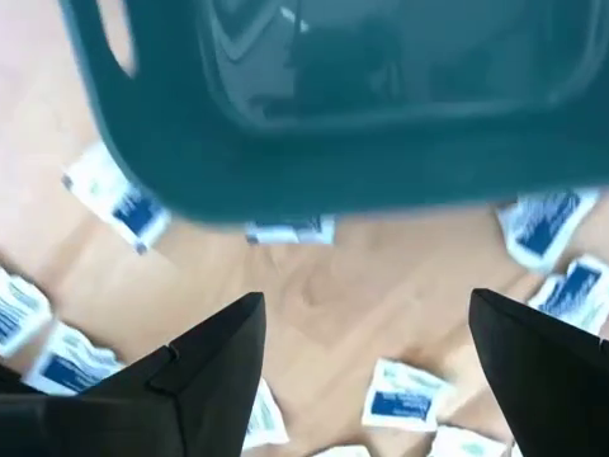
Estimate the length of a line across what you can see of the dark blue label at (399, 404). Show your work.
Physical size ≈ 3.5 cm
Opposite edges: (374, 402), (429, 407)
Apparent size = √((429 − 374)² + (407 − 402)²) = 55 px
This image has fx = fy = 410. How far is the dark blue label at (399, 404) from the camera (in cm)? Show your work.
Depth = focal length × physical size / apparent size = 410 × 3.5 / 55 = 26.1 cm
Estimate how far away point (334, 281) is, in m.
0.220
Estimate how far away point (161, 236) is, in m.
0.207
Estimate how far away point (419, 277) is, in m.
0.220
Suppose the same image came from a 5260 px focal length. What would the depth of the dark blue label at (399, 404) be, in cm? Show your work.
Depth = focal length × physical size / apparent size = 5260 × 3.5 / 55 = 334.7 cm
